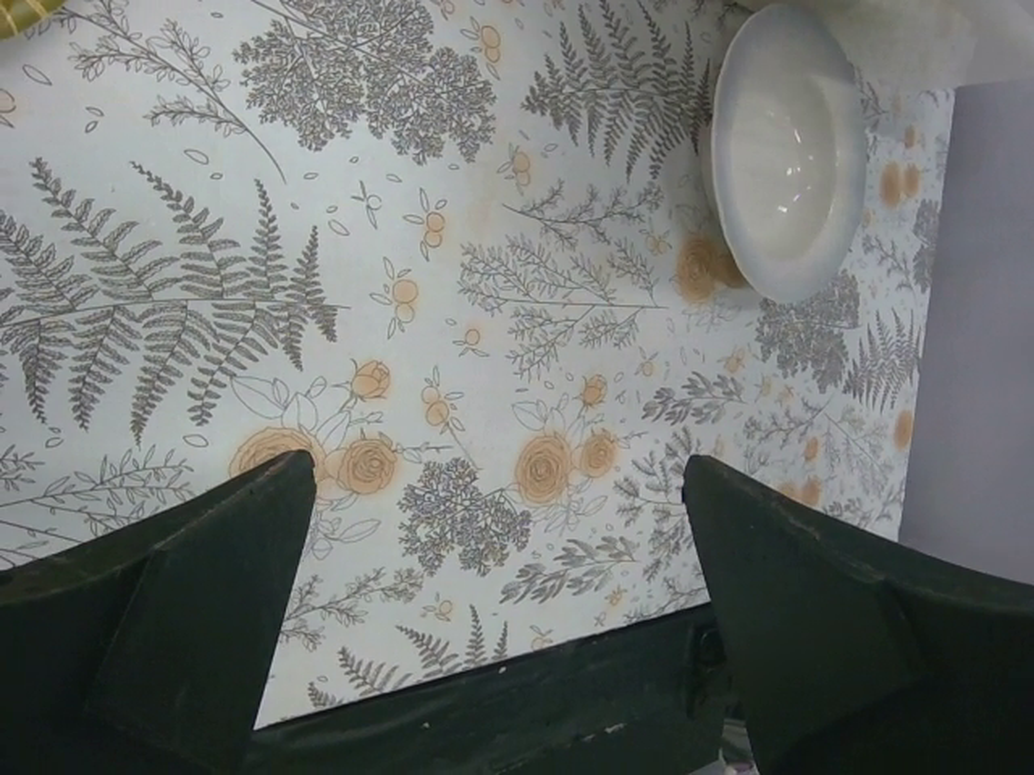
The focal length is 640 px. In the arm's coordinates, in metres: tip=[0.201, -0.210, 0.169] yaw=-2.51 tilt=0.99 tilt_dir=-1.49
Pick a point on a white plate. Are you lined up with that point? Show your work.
White plate: at (784, 160)
Spot straight below the gripper: (280, 410)
Error right in the picture ≈ 0.346 m
Error up in the picture ≈ 0.158 m
Picture right, in the arm's axes = (cos(yaw), sin(yaw)) = (cos(-2.51), sin(-2.51)) = (-0.807, -0.590)
Picture up, in the arm's axes = (-sin(yaw), cos(yaw)) = (0.590, -0.807)
Move = error right × picture right + error up × picture up = 0.346 × (-0.807, -0.590) + 0.158 × (0.590, -0.807) = (-0.186, -0.332) m
Target = tip + move = (0.201, -0.210) + (-0.186, -0.332) = (0.015, -0.542) m
Length of the move = √((-0.186)² + (-0.332)²) = 0.381 m
Lined up (within 0.02 m)? 0.381 ≥ 0.02, so no
